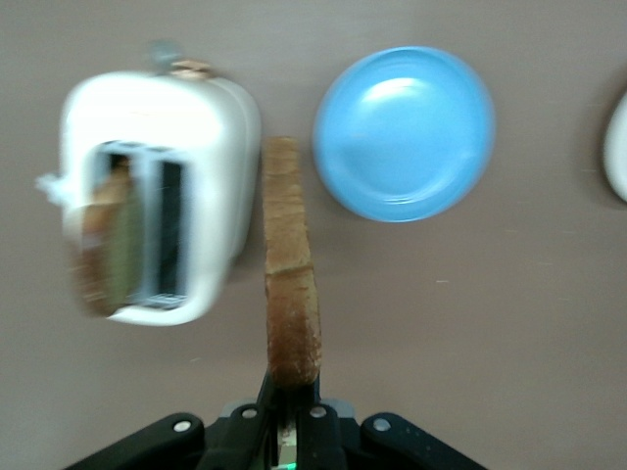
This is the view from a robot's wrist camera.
[request] whats closer to the camera the slice at (290, 285) or the toaster at (216, 176)
Answer in a sentence.
[reply] Out of the slice at (290, 285) and the toaster at (216, 176), closest to the camera is the slice.
